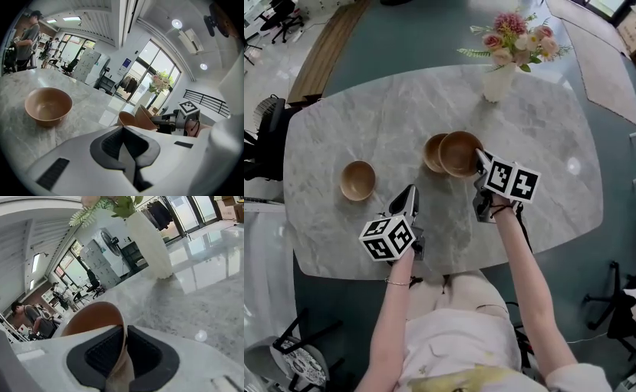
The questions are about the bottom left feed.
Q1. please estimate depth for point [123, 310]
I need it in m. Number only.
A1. 0.29

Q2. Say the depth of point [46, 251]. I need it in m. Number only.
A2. 2.82

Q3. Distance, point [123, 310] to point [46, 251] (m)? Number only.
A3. 4.39

